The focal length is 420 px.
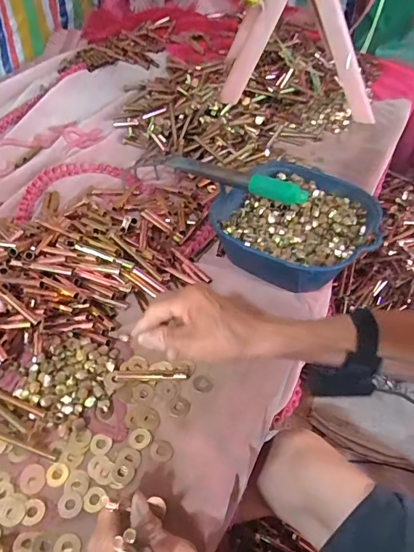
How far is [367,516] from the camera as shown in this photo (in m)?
0.530

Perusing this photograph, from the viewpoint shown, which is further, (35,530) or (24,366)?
(24,366)

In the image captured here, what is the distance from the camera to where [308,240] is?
2.082 ft

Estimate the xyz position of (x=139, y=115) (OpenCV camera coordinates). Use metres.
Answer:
(-0.152, -0.351, 0.973)

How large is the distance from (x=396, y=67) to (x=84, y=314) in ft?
3.682

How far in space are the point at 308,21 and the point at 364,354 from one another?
1.232 metres

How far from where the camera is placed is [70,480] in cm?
41.7

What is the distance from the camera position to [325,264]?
0.592 metres

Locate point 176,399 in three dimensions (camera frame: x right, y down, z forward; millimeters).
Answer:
(-36, 149, 488)

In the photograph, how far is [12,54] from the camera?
1.136 meters

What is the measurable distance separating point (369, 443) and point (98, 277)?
2.348 feet

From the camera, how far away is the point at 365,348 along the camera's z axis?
1.378ft

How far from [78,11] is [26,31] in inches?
7.99

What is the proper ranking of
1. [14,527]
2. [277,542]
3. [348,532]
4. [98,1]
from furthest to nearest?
[98,1], [277,542], [348,532], [14,527]

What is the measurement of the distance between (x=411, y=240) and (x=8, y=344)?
914mm

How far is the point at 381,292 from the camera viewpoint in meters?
1.044

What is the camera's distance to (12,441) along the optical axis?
43.7cm

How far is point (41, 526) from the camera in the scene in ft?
1.262

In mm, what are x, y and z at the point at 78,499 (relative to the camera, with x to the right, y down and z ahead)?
(-130, 228, 405)

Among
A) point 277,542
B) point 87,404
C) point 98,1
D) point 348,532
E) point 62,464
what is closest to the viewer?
point 62,464

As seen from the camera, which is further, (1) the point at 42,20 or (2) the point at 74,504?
(1) the point at 42,20

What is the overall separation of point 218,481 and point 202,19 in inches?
53.15

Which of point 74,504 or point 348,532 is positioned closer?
point 74,504
